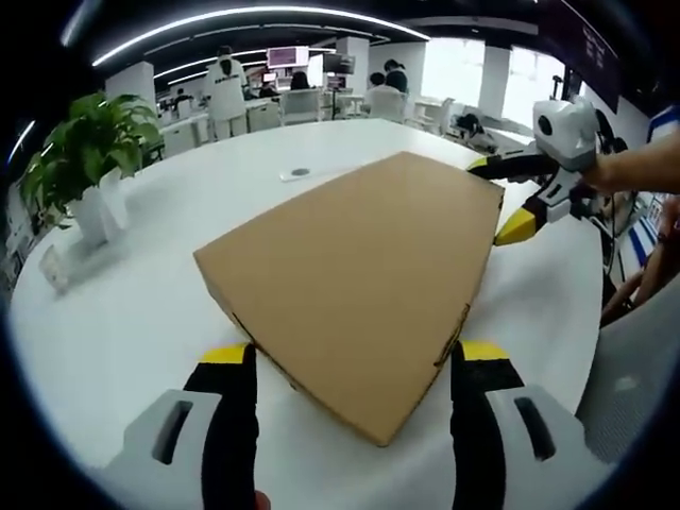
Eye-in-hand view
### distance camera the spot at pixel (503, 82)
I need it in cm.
Roughly 278.7 cm.

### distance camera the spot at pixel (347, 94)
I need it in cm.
Roughly 261.7 cm.

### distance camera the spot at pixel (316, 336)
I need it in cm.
Roughly 8.7 cm.

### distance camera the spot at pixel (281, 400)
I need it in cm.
Roughly 13.7 cm.

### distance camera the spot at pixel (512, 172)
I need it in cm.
Roughly 21.8 cm.

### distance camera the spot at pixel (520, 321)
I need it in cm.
Roughly 18.8 cm.

